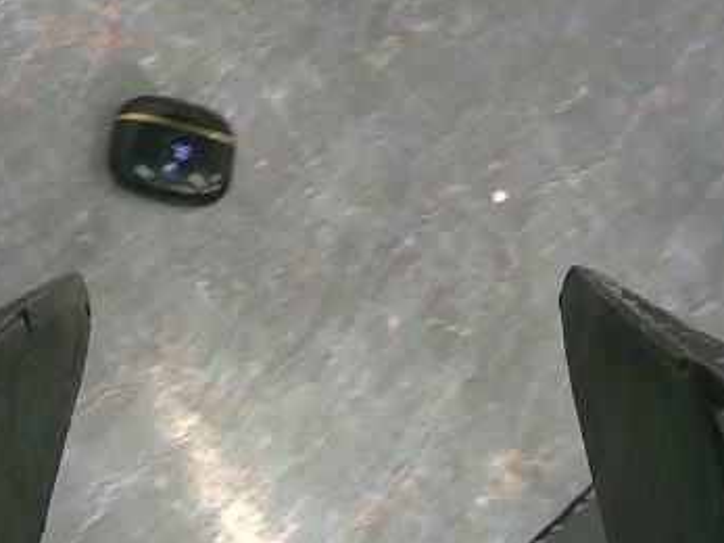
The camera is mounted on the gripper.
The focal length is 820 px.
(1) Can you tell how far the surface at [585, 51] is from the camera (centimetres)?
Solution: 49.6
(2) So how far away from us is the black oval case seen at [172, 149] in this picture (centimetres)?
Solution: 33.0
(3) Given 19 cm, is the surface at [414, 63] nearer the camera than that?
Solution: no
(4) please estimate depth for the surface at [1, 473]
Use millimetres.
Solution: 112
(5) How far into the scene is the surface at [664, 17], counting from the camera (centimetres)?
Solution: 54.1
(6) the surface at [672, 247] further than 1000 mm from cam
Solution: no
